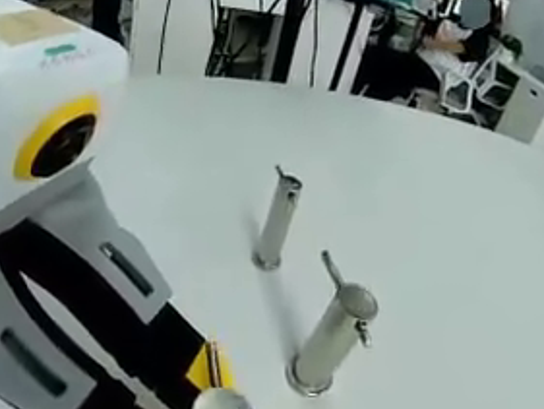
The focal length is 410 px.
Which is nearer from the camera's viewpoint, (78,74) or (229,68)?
(78,74)

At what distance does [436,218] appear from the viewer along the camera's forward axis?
1.240 feet

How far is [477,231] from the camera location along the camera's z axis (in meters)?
0.387

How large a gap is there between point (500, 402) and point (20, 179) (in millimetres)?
288

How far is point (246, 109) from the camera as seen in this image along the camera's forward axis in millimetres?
459

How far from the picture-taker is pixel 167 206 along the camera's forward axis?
28.8 centimetres

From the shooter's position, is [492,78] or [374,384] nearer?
[374,384]

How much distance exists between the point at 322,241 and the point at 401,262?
0.066m

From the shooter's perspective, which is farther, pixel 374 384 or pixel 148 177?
pixel 148 177

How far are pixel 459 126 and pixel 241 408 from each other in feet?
2.251

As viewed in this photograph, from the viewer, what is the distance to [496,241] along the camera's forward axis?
0.385 metres

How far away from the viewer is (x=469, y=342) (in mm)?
257

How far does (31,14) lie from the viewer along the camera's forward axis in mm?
84

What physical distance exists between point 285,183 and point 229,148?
0.520 feet

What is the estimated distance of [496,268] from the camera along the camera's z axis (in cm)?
34.5

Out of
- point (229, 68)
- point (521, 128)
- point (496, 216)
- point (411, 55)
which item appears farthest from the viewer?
point (521, 128)

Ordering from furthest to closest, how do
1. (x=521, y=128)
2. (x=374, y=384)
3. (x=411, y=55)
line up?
(x=521, y=128)
(x=411, y=55)
(x=374, y=384)

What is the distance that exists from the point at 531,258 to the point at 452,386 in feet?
0.802

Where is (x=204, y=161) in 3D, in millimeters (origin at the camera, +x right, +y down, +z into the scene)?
(-57, -37, 347)

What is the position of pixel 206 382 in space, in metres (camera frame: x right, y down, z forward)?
(-0.024, 0.066, 0.140)

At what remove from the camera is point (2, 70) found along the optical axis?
6.6 cm

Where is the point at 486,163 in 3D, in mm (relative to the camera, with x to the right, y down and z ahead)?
(328, -78, 566)

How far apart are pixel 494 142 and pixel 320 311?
62.3 centimetres
